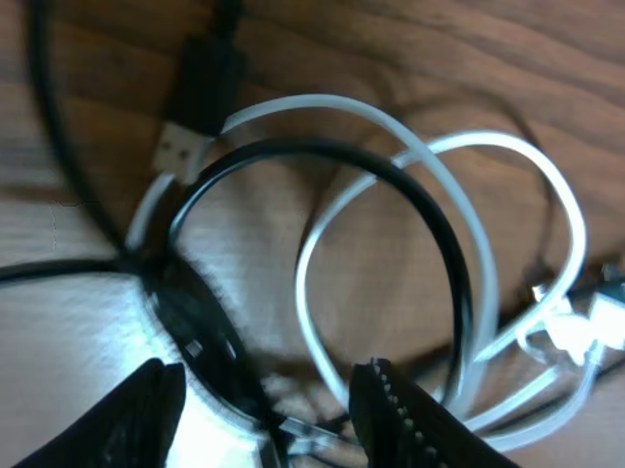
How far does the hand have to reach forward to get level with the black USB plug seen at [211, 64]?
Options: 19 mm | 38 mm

38 mm

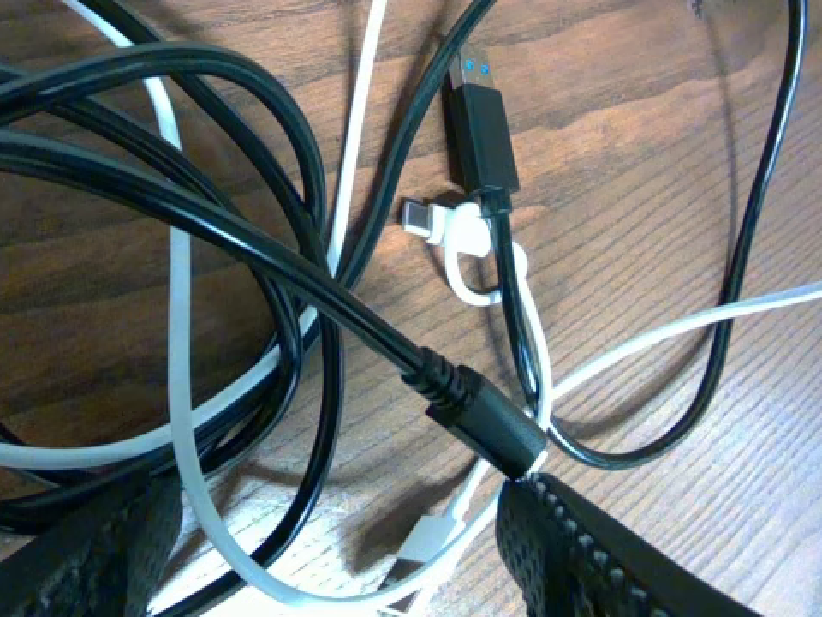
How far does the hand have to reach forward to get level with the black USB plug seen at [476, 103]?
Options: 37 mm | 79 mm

79 mm

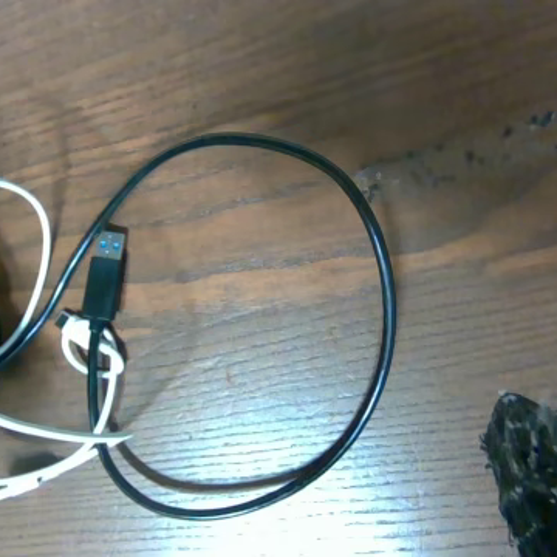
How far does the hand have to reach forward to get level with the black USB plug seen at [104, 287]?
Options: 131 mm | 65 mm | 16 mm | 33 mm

131 mm

